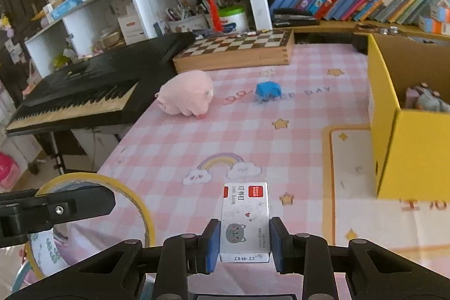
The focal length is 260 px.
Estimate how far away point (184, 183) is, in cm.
34.2
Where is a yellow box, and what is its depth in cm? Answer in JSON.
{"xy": [429, 156], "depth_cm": 20.0}
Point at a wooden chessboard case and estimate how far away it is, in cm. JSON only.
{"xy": [271, 48], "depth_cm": 53.0}
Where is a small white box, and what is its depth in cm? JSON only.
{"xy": [244, 234], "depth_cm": 12.6}
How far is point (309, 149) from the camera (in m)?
0.344
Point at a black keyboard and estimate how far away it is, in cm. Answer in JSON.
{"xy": [109, 88], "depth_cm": 65.0}
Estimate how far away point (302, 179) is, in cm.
30.7
